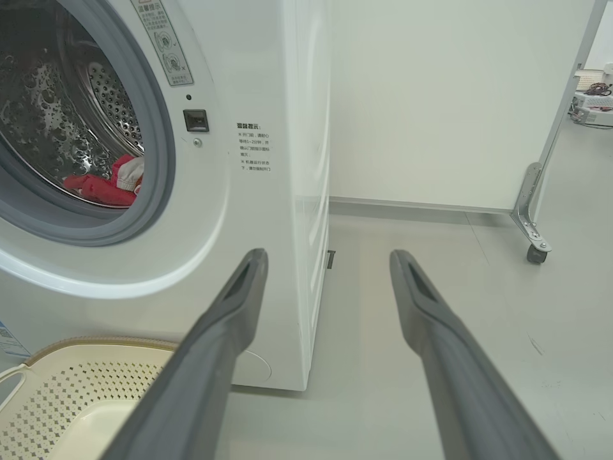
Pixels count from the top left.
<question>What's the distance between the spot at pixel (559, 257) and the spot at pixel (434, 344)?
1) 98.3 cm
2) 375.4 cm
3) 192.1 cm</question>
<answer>1)</answer>
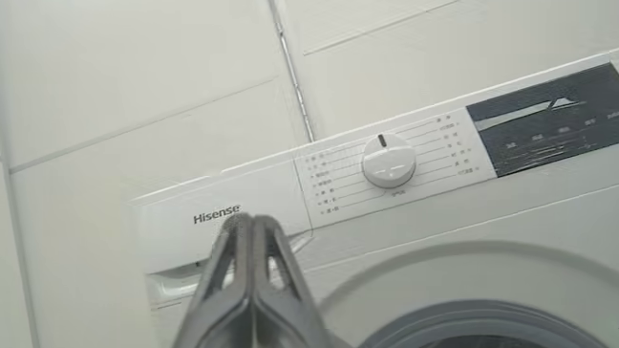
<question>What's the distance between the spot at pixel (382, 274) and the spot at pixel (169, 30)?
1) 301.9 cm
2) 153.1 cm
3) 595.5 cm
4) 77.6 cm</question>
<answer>4)</answer>
